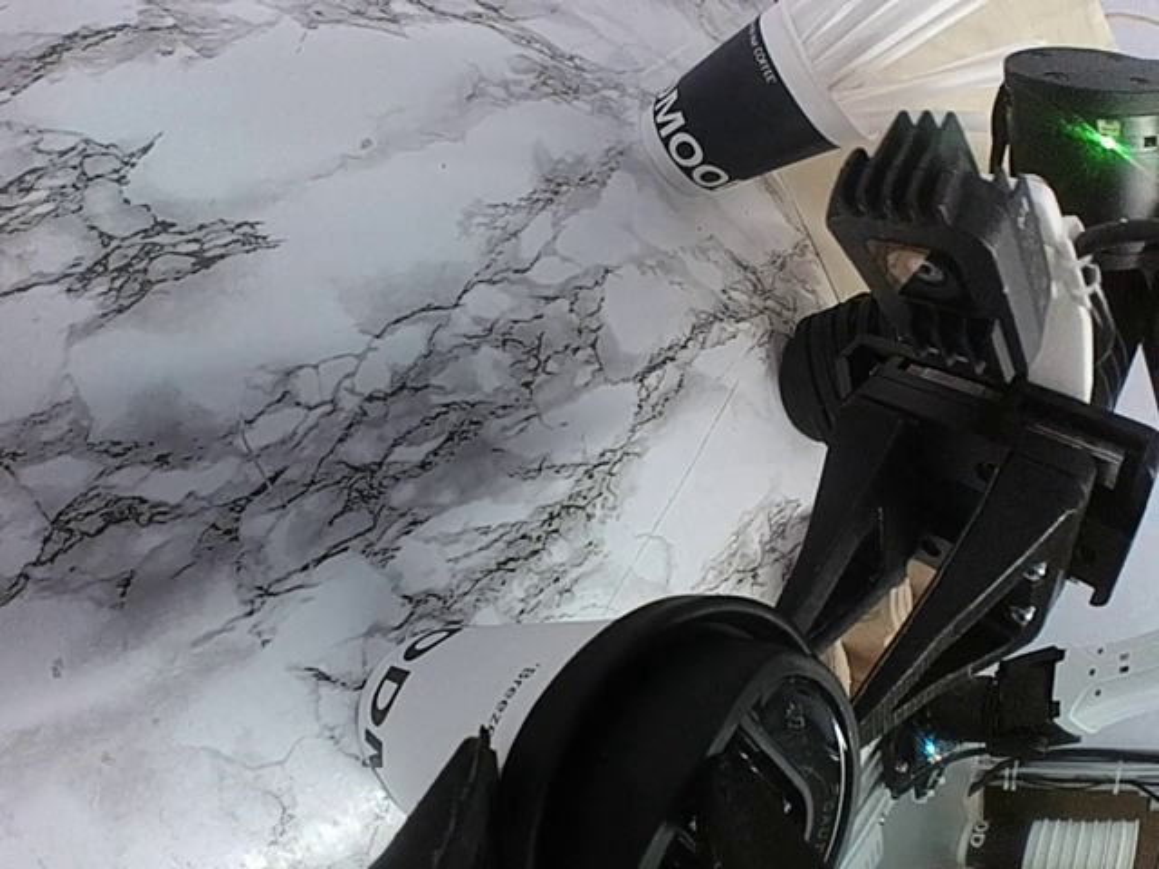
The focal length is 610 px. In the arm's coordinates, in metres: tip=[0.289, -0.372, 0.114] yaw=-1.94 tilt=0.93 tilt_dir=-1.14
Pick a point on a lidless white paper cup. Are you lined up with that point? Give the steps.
Lidless white paper cup: pixel (448, 668)
Where the gripper would land if lowered straight down: (596, 765)
Offset right in the picture ≈ 0.007 m (measured in the arm's xy plane; from this camera angle, the point appears left of the landing spot)
Offset up in the picture ≈ 0.008 m
Picture right, in the arm's axes = (cos(yaw), sin(yaw)) = (cos(-1.94), sin(-1.94)) = (-0.361, -0.933)
Picture up, in the arm's axes = (-sin(yaw), cos(yaw)) = (0.933, -0.361)
Move = offset right × picture right + offset up × picture up = 0.007 × (-0.361, -0.933) + 0.008 × (0.933, -0.361) = (0.005, -0.009) m
New position = tip + move = (0.289, -0.372) + (0.005, -0.009) = (0.294, -0.381) m
Distance to move = √(0.005² + (-0.009)²) = 0.010 m
Lined up (within 0.02 m)? 0.010 < 0.02, so yes
